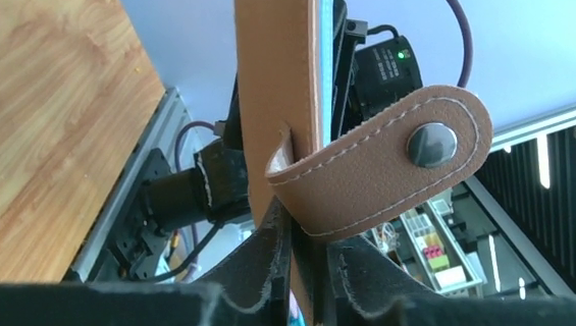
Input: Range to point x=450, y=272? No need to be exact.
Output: About 443 cm
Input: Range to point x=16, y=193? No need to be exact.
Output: About 33 cm
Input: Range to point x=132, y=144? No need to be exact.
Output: About 53 cm
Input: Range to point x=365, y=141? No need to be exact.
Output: About 9 cm
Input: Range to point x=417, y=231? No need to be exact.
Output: About 497 cm
